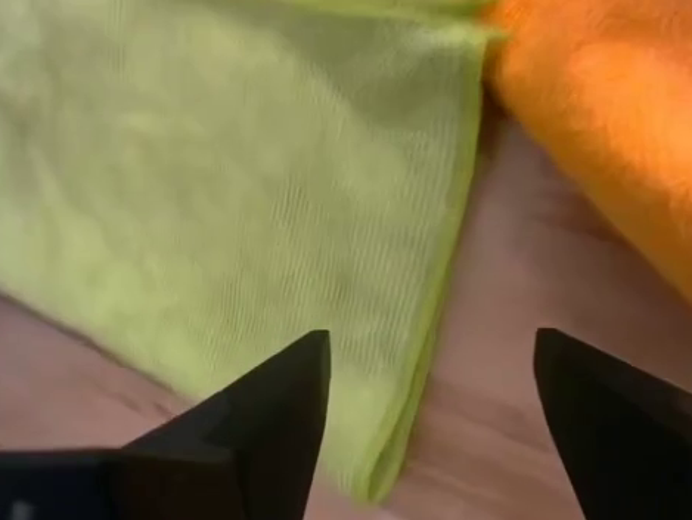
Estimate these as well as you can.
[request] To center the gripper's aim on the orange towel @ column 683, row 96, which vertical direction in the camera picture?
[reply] up
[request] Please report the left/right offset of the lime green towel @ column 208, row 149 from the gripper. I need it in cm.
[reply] left 7.7 centimeters
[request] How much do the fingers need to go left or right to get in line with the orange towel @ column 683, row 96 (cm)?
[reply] right 4.2 centimeters
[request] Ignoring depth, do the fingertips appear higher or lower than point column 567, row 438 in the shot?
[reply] higher
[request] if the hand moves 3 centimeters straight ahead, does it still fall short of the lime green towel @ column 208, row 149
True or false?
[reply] true
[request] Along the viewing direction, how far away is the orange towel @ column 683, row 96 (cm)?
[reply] about 8.7 centimeters
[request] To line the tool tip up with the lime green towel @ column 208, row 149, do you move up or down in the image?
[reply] up
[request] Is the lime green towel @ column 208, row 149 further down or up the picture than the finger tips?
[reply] up
